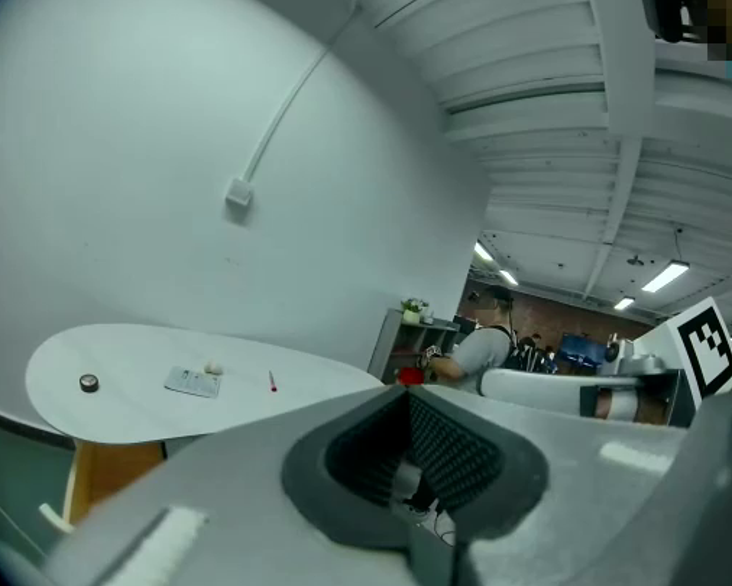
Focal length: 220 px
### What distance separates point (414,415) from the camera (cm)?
10

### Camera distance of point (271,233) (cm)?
89

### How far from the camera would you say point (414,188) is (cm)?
130

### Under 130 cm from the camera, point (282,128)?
yes

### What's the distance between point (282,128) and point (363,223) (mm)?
606

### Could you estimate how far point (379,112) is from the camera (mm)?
986

